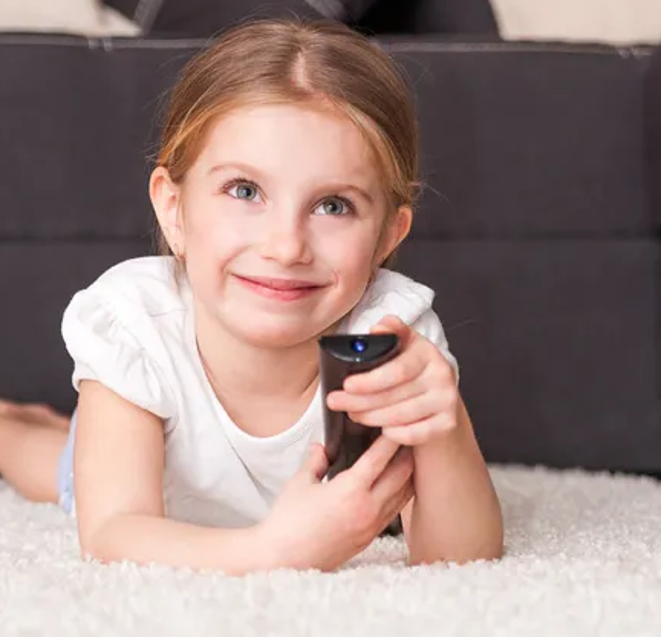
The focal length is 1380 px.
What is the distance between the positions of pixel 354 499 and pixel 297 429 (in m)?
0.28

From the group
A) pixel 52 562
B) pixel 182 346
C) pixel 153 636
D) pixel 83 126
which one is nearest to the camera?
pixel 153 636

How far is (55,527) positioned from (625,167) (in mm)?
775

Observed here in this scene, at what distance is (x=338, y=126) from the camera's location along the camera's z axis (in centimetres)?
108

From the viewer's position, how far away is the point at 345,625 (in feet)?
2.48

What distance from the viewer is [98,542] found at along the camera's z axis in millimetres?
1009

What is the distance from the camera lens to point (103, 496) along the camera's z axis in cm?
104

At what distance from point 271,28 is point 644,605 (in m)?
0.62

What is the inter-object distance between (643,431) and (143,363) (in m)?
0.70

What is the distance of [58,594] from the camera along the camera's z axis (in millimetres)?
851

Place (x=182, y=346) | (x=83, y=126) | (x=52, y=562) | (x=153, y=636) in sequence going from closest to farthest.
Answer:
1. (x=153, y=636)
2. (x=52, y=562)
3. (x=182, y=346)
4. (x=83, y=126)

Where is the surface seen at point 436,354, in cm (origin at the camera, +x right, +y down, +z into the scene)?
(7, 2, 94)

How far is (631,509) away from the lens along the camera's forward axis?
130 centimetres

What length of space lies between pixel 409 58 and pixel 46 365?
54 centimetres

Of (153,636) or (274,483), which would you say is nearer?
(153,636)

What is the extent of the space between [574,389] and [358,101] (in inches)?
24.6

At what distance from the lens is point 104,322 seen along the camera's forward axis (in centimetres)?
117

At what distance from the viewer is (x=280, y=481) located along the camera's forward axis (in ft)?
4.01

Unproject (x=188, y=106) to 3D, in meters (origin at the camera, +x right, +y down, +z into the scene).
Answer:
(-0.12, -0.18, 1.17)

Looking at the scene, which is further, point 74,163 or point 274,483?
point 74,163

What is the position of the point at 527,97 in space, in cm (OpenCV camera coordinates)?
(23, -26, 159)

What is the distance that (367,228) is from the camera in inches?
42.8

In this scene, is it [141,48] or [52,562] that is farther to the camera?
[141,48]
